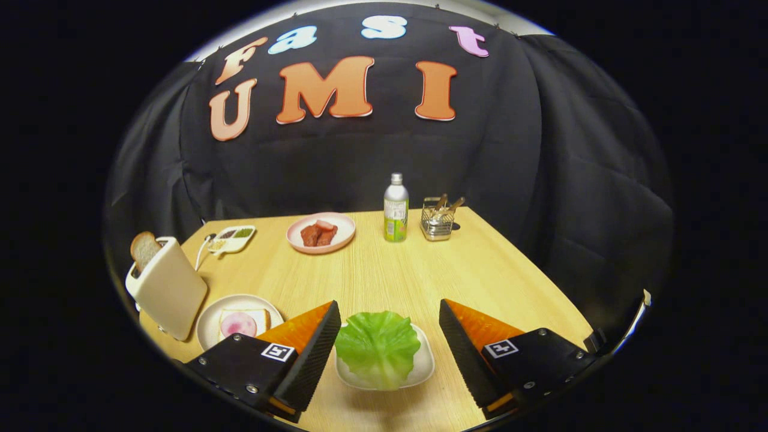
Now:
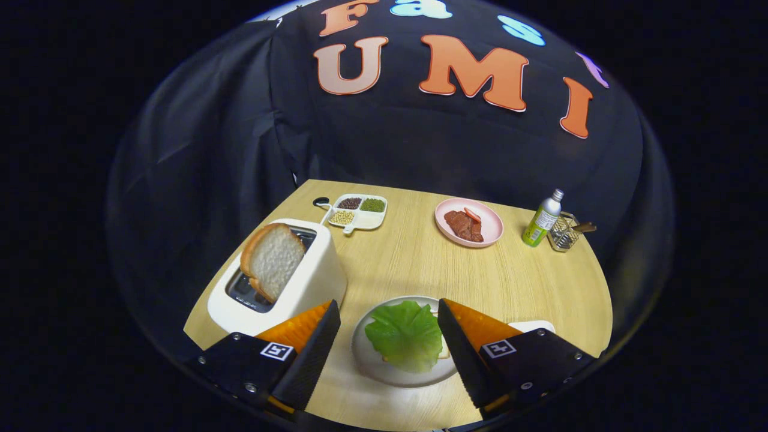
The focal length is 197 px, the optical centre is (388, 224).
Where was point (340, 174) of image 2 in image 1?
[236, 213]
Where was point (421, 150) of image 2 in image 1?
[288, 178]
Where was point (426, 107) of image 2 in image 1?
[285, 136]
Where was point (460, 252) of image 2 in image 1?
[306, 259]
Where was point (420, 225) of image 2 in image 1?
[278, 242]
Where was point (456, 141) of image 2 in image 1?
[314, 161]
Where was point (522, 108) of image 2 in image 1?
[368, 111]
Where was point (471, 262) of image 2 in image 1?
[315, 267]
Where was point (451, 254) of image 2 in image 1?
[296, 262]
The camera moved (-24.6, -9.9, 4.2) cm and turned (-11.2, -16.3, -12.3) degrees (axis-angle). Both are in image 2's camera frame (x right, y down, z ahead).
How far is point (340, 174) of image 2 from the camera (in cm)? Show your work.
In image 1: (236, 213)
Lens distortion: too large to triangulate
Depth by eye ≈ 84.5 cm
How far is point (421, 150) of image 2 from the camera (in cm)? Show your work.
In image 1: (288, 178)
Lens distortion: too large to triangulate
Depth by eye ≈ 65.6 cm
